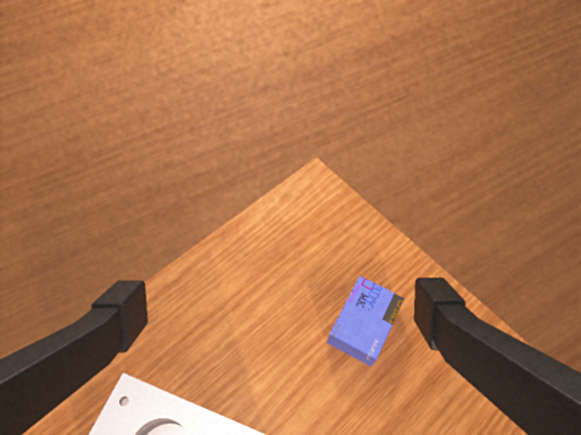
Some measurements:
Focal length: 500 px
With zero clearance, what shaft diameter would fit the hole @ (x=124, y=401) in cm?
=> 0.6 centimeters
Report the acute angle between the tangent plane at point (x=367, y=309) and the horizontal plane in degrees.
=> 0 degrees
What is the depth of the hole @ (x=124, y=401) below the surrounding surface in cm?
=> 0.6 centimeters
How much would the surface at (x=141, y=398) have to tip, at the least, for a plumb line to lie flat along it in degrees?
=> 90 degrees
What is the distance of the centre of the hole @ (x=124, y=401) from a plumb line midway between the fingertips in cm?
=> 8.3 centimeters
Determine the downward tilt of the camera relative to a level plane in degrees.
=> 60 degrees
